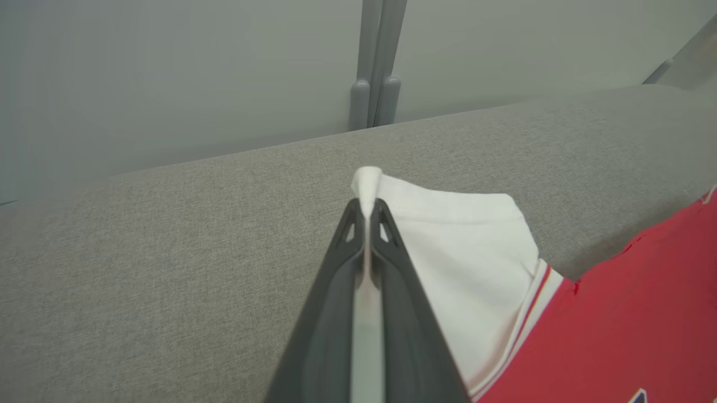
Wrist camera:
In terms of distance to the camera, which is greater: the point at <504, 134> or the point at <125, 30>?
point at <125, 30>
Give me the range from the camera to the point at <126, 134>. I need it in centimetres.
47.3
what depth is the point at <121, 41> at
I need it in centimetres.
36.2
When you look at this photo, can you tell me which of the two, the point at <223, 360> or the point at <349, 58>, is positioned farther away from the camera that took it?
point at <349, 58>
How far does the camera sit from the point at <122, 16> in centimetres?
33.9
